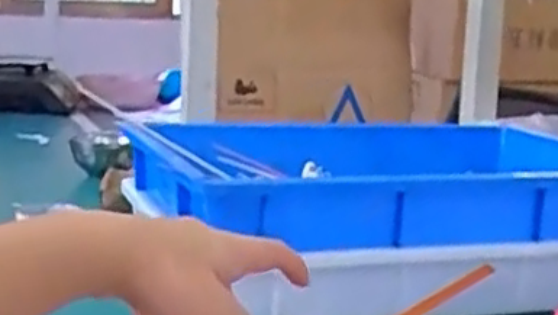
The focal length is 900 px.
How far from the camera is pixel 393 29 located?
147.1cm

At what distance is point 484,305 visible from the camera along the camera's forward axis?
36.53 inches

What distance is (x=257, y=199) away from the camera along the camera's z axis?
2.671ft

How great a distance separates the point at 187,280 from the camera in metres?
0.471

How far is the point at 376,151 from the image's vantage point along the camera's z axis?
1285 millimetres

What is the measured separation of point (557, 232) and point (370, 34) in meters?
0.636

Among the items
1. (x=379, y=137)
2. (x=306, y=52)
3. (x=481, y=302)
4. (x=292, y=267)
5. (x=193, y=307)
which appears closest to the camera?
(x=193, y=307)

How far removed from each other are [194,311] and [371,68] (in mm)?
1106

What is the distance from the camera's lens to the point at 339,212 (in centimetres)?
85.2

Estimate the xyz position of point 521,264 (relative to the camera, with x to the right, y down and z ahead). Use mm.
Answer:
(245, 109, 927)

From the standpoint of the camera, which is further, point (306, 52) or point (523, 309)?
point (306, 52)

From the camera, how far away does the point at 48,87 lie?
2.566m

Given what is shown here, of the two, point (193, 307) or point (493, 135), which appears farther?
point (493, 135)

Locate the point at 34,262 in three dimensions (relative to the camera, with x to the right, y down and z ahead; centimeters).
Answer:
(-11.5, 4.9, 42.2)

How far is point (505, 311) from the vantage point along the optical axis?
0.936 m

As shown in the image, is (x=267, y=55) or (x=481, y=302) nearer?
(x=481, y=302)

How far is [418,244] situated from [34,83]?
74.45 inches

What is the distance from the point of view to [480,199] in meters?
0.908

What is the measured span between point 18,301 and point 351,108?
1.197 meters

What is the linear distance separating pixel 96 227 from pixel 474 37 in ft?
3.473

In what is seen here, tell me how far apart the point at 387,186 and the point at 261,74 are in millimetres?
747

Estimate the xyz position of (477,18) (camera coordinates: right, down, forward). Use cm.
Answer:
(30.0, -21.1, 138.1)

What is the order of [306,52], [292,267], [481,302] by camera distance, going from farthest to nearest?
1. [306,52]
2. [481,302]
3. [292,267]
